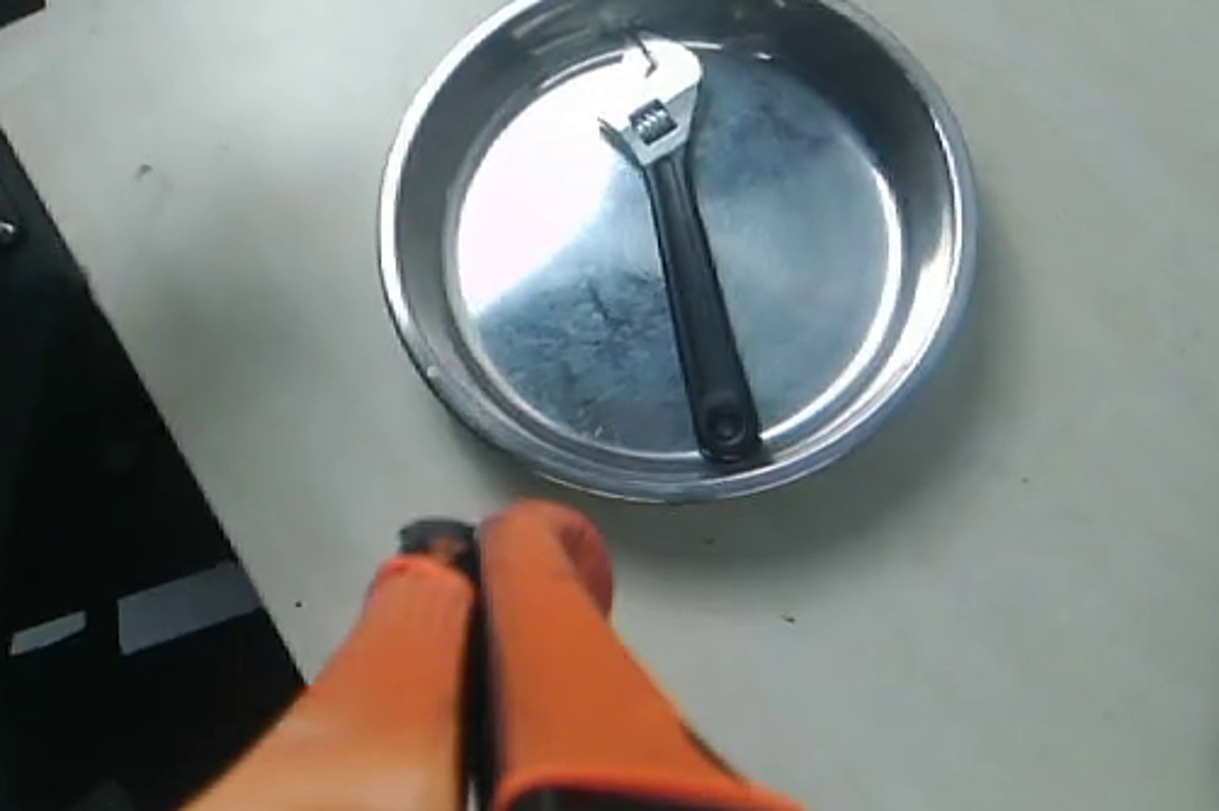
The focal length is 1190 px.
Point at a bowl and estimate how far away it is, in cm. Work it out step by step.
Location: (418, 338)
Edge pixels: (458, 44), (893, 414)
Apparent size = √((893 - 458)² + (414 - 44)²) = 571 px
Actual size ≈ 23.8 cm
Distance from the camera = focal length · actual size / apparent size = 1190 · 23.8 / 571 = 49.6 cm
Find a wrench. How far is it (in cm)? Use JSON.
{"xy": [683, 263], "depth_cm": 48.9}
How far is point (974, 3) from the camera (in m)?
0.530
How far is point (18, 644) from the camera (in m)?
0.503
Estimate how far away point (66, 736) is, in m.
0.484
